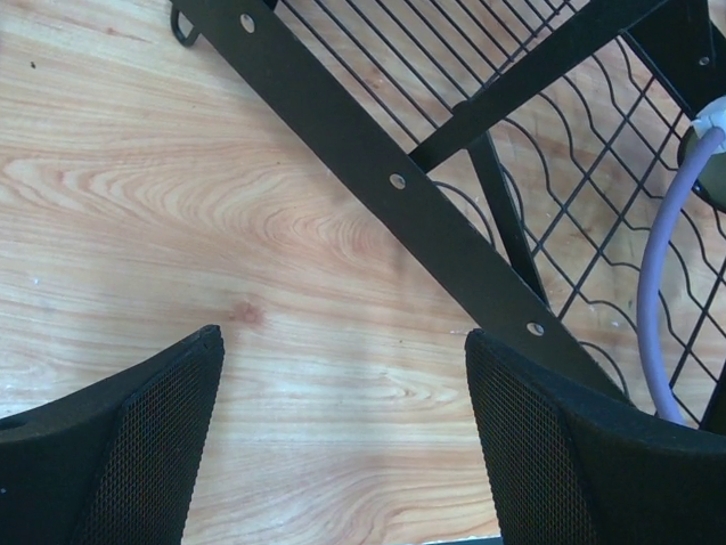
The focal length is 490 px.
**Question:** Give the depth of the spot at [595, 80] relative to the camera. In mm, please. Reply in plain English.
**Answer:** I'd say 418 millimeters.

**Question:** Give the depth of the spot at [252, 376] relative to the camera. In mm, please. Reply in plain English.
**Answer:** I'd say 242 millimeters.

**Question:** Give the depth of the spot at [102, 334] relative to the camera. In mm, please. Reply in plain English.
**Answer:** I'd say 215 millimeters.

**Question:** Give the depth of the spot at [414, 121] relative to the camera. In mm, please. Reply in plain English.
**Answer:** I'd say 321 millimeters.

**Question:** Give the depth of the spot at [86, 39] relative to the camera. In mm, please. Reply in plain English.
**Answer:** I'd say 236 millimeters.

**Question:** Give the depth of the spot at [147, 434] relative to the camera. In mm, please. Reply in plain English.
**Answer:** I'd say 92 millimeters.

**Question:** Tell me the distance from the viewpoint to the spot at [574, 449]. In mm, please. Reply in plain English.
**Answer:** Around 79 millimeters.

